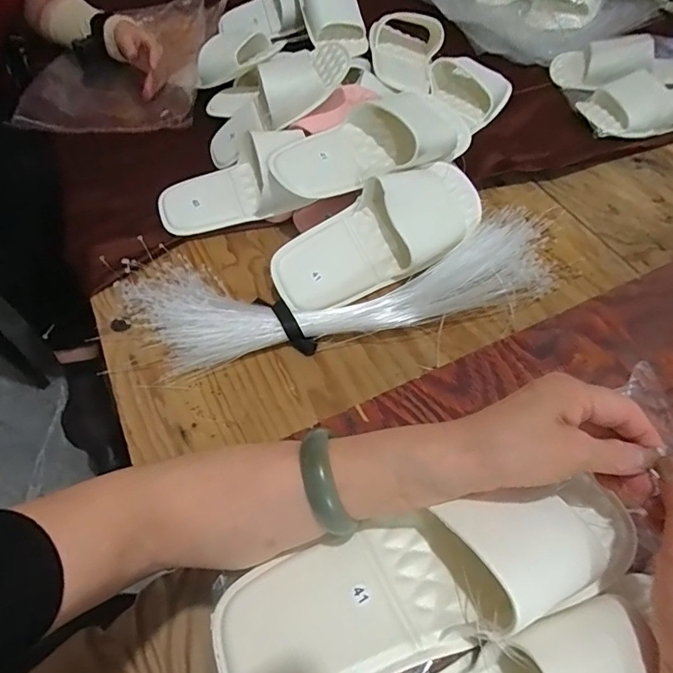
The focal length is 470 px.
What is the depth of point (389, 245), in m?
0.50
